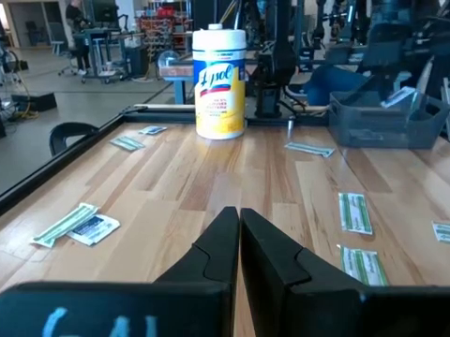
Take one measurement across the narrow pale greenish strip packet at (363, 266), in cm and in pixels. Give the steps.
Real size ≈ 4.0 cm
Endpoints: (342, 263), (382, 270)
Apparent size = √((382 − 342)² + (270 − 263)²) = 41 px
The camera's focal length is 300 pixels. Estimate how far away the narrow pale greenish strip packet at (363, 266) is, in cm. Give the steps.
Depth = focal length × real size ÷ apparent size = 300 × 4.0 ÷ 41 = 29.3 cm
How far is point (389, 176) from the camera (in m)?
0.482
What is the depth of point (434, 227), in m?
0.365
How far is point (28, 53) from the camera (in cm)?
472.9
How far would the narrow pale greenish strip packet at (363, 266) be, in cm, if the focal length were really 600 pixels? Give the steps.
Depth = focal length × real size ÷ apparent size = 600 × 4.0 ÷ 41 = 58.5 cm
